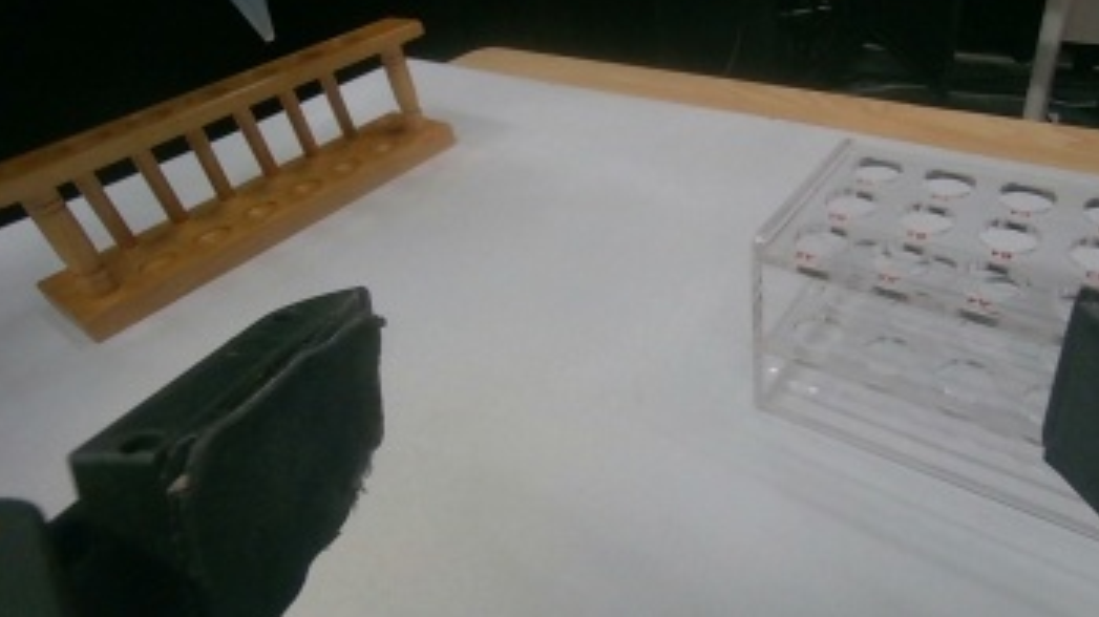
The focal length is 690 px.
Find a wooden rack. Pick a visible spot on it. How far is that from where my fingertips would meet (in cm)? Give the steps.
Where the fingertips would meet: at (695, 315), depth ≈ 11.2 cm
Wooden rack: at (121, 281), depth ≈ 35.5 cm
Ahead = object depth − fingertip depth = 35.5 − 11.2 = 24.3 cm
Right of the fingertips ≈ -28.1 cm
Down from the fingertips ≈ -0.3 cm
Distance = √(ahead² + right² + down²) = √(24.3² + (-28.1)² + (-0.3)²) = 37.2 cm
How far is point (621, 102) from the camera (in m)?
0.506
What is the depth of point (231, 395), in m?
0.063
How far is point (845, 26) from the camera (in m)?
1.969
